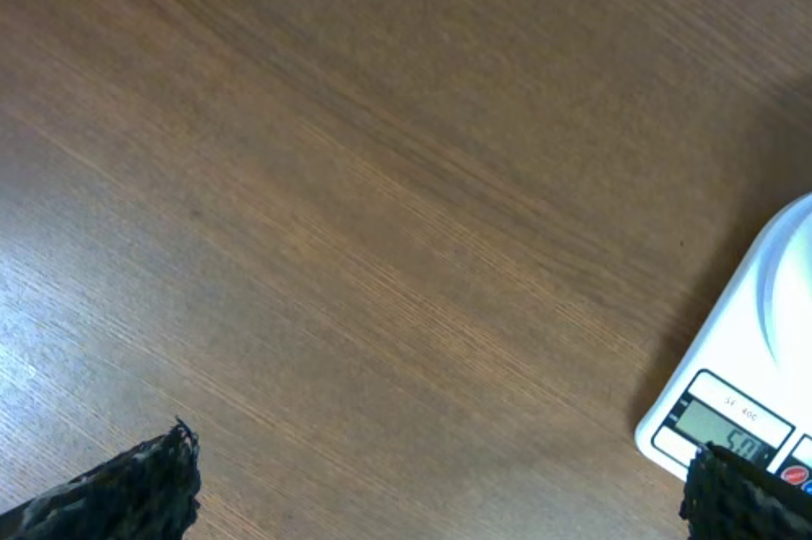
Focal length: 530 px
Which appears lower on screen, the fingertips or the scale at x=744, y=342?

The fingertips.

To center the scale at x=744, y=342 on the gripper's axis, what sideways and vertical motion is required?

Right: 171 mm and down: 93 mm.

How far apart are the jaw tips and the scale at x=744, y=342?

273 mm.

